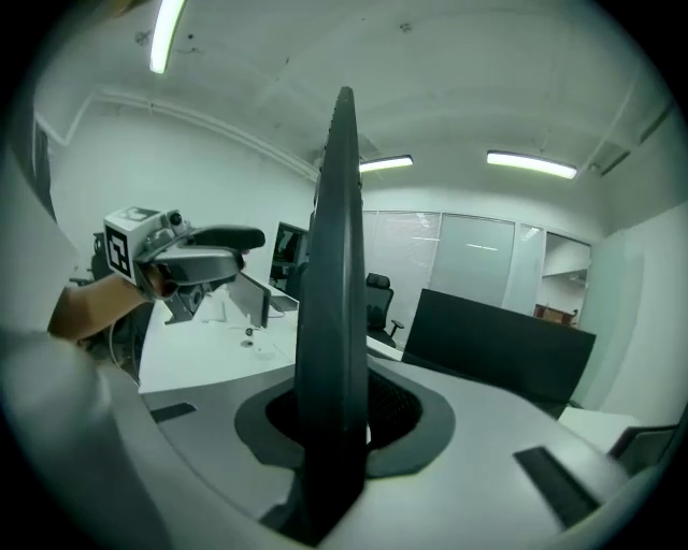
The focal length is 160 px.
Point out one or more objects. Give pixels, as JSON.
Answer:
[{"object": "thin dark blade", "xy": [335, 289]}]

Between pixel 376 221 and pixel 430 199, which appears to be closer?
pixel 430 199

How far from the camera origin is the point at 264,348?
2.152 feet

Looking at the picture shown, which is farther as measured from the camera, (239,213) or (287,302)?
(239,213)

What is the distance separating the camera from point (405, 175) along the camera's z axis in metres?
2.687

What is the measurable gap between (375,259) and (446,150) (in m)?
2.438

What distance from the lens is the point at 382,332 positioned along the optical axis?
6.333 ft

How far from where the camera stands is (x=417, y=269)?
2.605 m

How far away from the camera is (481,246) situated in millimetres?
2044

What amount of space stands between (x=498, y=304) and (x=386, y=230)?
2.235 metres

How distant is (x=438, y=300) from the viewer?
0.477 m

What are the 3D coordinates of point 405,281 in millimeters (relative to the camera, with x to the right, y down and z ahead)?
(1004, 64, 2711)

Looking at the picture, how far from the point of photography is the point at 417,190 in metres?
2.586

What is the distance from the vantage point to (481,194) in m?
1.994

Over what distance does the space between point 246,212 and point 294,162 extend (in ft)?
3.978

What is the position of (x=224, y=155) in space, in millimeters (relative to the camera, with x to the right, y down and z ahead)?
(-1826, -1822, 1698)

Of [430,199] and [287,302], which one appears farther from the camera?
[430,199]

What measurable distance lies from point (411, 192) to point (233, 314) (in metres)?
3.144
